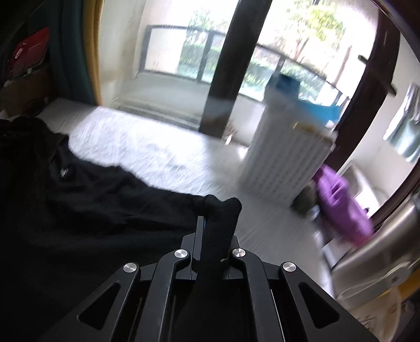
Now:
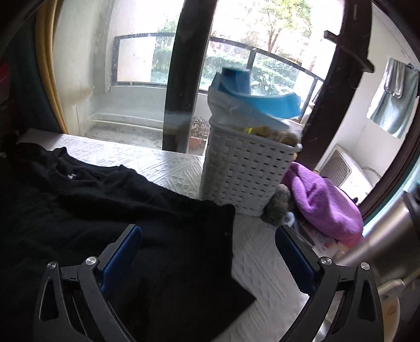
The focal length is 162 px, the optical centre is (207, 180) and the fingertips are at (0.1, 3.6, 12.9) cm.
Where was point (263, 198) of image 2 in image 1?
[295, 190]
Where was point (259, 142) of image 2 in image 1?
[303, 139]
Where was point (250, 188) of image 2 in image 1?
[287, 179]
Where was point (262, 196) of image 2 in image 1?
[295, 188]
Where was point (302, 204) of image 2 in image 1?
[325, 201]
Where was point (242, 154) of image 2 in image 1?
[287, 147]
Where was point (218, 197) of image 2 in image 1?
[257, 184]
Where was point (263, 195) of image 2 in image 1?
[296, 187]
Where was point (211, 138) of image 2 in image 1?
[262, 129]
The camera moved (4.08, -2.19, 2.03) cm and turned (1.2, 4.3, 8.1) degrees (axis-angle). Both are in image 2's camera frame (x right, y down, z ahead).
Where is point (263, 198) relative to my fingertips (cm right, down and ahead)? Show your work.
Match in image 1: (295, 190)
Lens distortion: too large to triangulate
Depth by eye ≈ 19.5 cm
Right of the camera ≈ 7.0 cm
Down from the camera ≈ 2.2 cm
From the fingertips = (right, down, depth) − fingertips = (7.0, 2.2, 19.5) − (0.1, 3.6, 12.9) = (6.9, -1.4, 6.6) cm
Between the fingers? no
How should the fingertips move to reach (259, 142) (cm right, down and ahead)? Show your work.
Match in image 1: (303, 139)
Lens distortion: too large to triangulate
Depth by eye ≈ 14.4 cm
Right of the camera ≈ 4.8 cm
Down from the camera ≈ -3.6 cm
From the fingertips = (right, down, depth) − fingertips = (4.8, -3.6, 14.4) − (0.1, 3.6, 12.9) = (4.7, -7.2, 1.5) cm
Between the fingers? no
